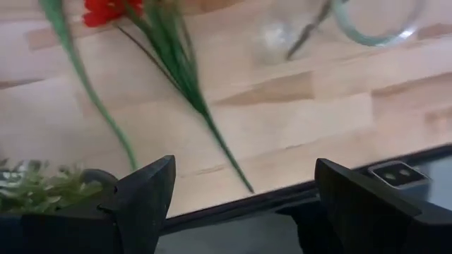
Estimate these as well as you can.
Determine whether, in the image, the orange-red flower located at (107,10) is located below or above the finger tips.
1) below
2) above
2
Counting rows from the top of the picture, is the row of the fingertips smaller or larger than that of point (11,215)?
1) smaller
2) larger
1
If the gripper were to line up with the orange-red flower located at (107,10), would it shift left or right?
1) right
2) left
2
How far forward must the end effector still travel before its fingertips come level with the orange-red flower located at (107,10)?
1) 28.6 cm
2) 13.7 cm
2
